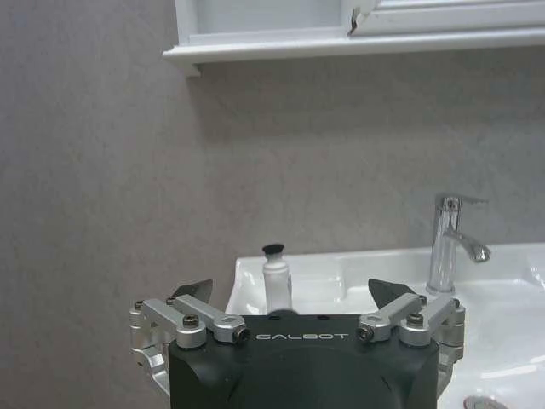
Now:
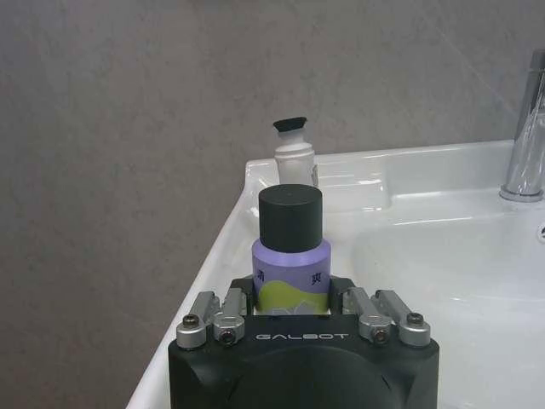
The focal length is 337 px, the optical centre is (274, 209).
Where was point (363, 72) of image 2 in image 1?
[325, 197]
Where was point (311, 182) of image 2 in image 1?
[287, 290]
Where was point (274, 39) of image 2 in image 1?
[261, 171]
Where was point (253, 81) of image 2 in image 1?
[244, 199]
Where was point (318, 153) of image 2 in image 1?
[293, 254]
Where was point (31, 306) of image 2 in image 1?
[29, 380]
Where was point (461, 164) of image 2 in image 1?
[398, 265]
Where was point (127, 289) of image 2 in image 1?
[123, 363]
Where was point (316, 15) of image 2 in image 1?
[291, 157]
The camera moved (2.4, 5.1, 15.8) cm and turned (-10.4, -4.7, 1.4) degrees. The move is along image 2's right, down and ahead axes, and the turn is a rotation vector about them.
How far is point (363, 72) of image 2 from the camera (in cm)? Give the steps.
In image 1: (325, 197)
Lens distortion: small
Without the rotation = (325, 197) rotated by (10.4, 4.7, -1.4) degrees = (354, 132)
Parallax in y = 132 - 72 = 60 px
Pixels from centre = 132 - 209 = -77 px
Depth = (focal length · move down - pixels from centre · move ahead) / parallax = (337 · 5.1 - (-77) · 15.8) / 60 = (1718.7 - (-1216.6)) / 60 = 2935.3 / 60 = 48.9 cm
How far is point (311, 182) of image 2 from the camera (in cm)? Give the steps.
In image 1: (287, 290)
Lens distortion: small
Without the rotation = (287, 290) rotated by (10.4, 4.7, -1.4) degrees = (315, 227)
Parallax in y = 227 - 182 = 45 px
Pixels from centre = 227 - 209 = 18 px
Depth = (focal length · move down - pixels from centre · move ahead) / parallax = (337 · 5.1 - 18 · 15.8) / 45 = (1718.7 - 284.4) / 45 = 1434.3 / 45 = 31.9 cm
